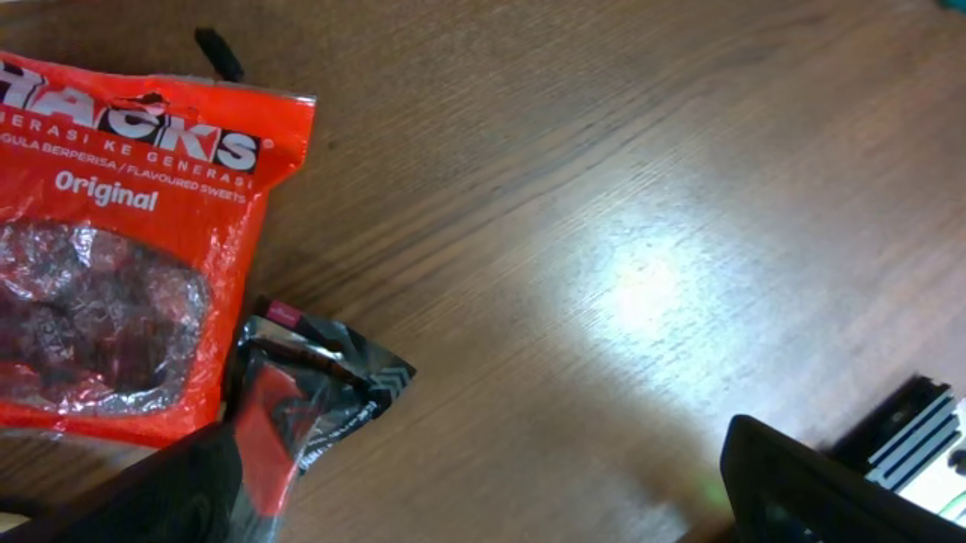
the black-and-red packet at (310,383) horizontal side vs hand:
left
TCP to the black-and-red packet at (310,383) along tool axis:
114 mm
